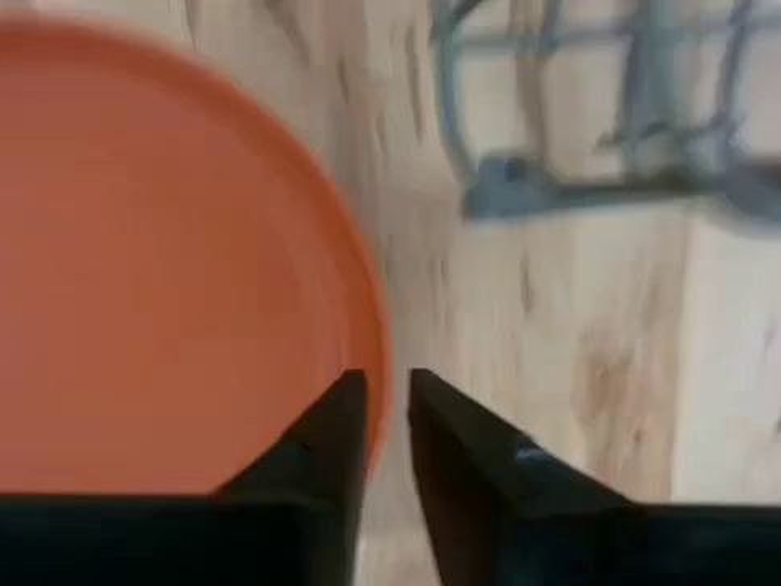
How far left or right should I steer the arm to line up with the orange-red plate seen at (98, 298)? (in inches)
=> left by 3.6
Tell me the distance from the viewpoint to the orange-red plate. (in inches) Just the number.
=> 6.9
